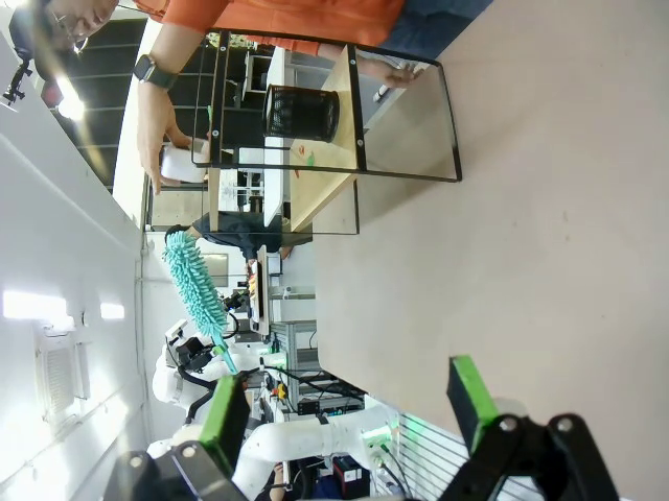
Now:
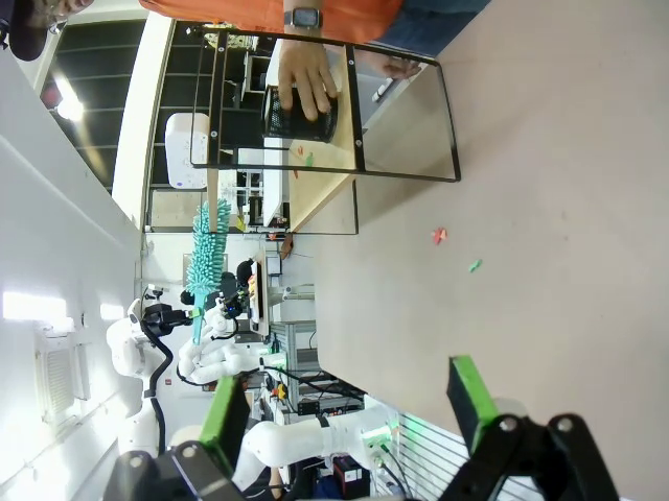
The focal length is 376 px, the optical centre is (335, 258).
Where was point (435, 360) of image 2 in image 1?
[435, 361]
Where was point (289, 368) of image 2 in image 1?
[289, 368]
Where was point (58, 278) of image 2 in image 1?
[58, 277]
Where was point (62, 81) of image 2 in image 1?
[62, 80]
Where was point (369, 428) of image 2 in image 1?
[369, 428]
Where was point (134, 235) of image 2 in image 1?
[134, 234]
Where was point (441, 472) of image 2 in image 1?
[441, 472]
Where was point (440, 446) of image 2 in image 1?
[440, 446]
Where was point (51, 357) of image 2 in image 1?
[51, 356]
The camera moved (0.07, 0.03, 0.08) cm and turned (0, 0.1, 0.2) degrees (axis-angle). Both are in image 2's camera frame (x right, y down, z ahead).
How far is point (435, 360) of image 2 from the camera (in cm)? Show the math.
Match in image 1: (435, 361)
Lens distortion: small
Corrected for the turn = (435, 361) rotated by (0, -0.1, -0.2) degrees = (435, 361)
Shift in y = 361 - 360 = 1 px, too small to triangulate
Depth ~ 58.1 cm
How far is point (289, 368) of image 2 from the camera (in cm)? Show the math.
Match in image 1: (289, 368)
Lens distortion: small
Corrected for the turn = (289, 368) rotated by (0, -0.1, -0.2) degrees = (289, 368)
Shift in x = 289 - 289 = 0 px, too small to triangulate
Depth ~ 227.7 cm
